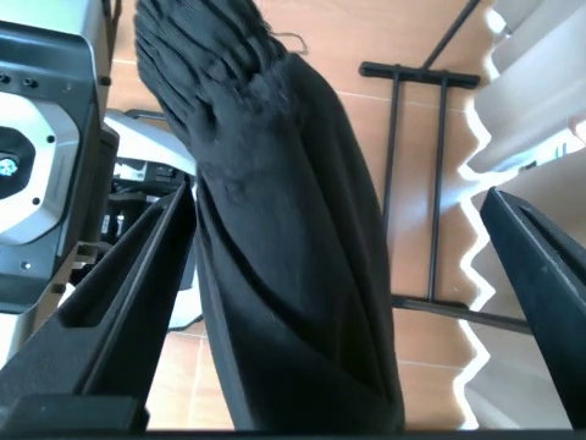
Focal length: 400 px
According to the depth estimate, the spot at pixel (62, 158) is 0.39 metres from the camera.
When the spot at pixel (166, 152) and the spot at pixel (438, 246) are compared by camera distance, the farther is the spot at pixel (438, 246).
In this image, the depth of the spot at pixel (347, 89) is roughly 1.32 metres.
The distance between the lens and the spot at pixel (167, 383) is 1.20 metres.
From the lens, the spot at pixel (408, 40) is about 1.36 metres away.
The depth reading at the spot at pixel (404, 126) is 1.31 metres.
